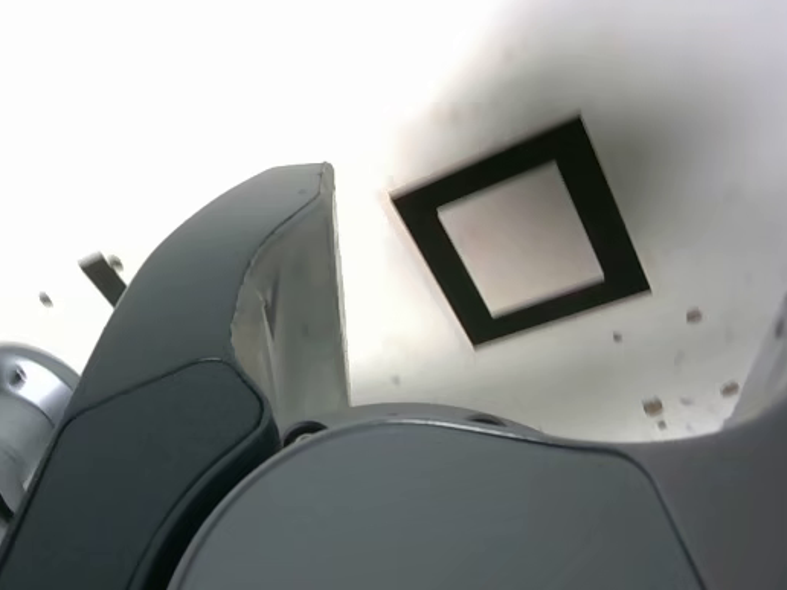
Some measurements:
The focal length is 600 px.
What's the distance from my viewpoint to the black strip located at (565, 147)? 10.8 in
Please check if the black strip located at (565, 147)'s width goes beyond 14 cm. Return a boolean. False
